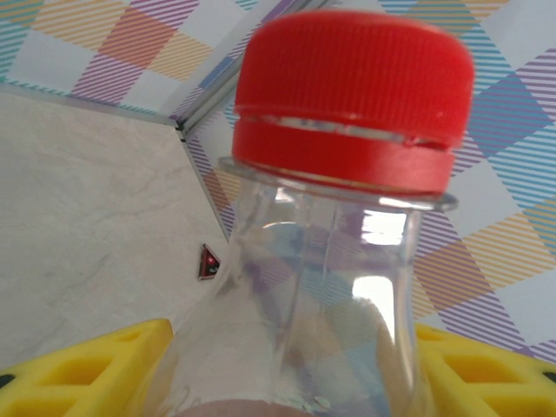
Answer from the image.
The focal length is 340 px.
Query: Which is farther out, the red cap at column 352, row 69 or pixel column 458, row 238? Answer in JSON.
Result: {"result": "pixel column 458, row 238"}
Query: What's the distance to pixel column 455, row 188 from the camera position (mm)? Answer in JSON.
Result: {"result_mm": 519}
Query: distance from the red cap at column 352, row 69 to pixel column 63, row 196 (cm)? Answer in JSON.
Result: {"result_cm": 46.0}
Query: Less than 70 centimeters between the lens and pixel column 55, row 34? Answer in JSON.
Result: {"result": true}
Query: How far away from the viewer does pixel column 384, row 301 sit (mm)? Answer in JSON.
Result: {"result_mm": 71}
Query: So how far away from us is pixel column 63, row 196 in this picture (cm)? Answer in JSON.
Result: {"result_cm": 42.7}
